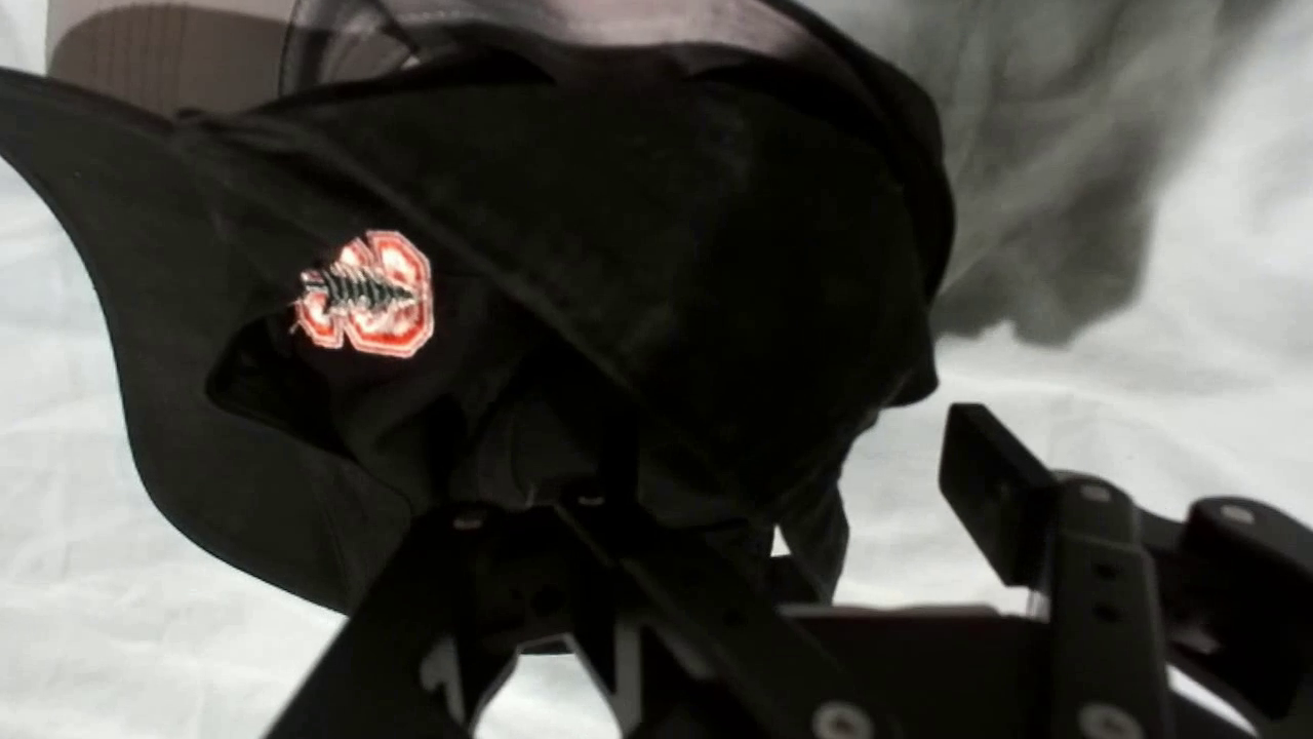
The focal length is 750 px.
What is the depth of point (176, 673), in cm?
34.4
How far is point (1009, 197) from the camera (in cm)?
20.1
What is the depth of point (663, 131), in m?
0.125
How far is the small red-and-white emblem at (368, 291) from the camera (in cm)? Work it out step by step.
Actual size ≈ 3.7 cm
Opposite edges: (300, 283), (432, 299)
Size in the image = sqrt((432 - 300)^2 + (299 - 283)^2) = 133 px
Depth = focal length * actual size / size in the image = 750 * 3.7 / 133 = 20.9 cm
